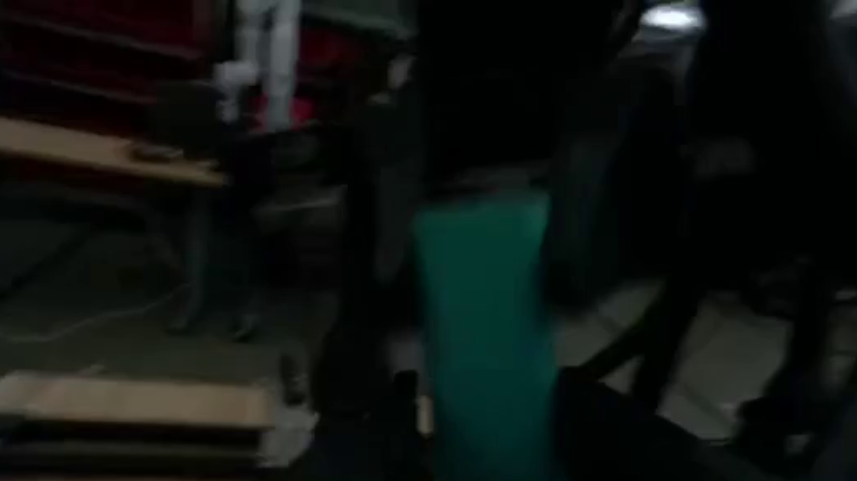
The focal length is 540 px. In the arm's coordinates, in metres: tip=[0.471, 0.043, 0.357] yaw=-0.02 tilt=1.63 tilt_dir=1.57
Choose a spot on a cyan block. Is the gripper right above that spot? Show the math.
Cyan block: at (487, 396)
Spot straight below the gripper: (486, 394)
Offset right in the picture: about -0.002 m
Offset up in the picture: about -0.010 m
Picture right, in the arm's axes = (cos(yaw), sin(yaw)) = (cos(-0.02), sin(-0.02)) = (1.000, -0.020)
Picture up, in the arm's axes = (-sin(yaw), cos(yaw)) = (0.020, 1.000)
Move = offset right * picture right + offset up * picture up = -0.002 * (1.000, -0.020) + (-0.010) * (0.020, 1.000) = (-0.002, -0.010) m
Goal = tip + move = (0.471, 0.043) + (-0.002, -0.010) = (0.469, 0.033) m
Distance to move = sqrt((-0.002)^2 + (-0.010)^2) = 0.010 m
Lined up (within 0.02 m)? 0.010 < 0.02, so yes
